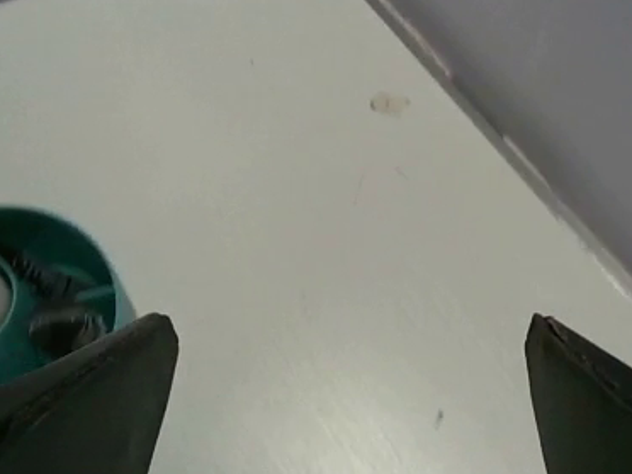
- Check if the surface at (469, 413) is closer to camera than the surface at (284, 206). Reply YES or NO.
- YES.
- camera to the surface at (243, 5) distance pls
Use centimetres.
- 62.2 centimetres.
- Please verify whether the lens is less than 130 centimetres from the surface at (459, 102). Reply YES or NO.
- YES.
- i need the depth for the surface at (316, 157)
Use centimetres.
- 53.2 centimetres.
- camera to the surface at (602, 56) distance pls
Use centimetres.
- 43.3 centimetres.
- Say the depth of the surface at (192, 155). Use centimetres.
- 53.3 centimetres.
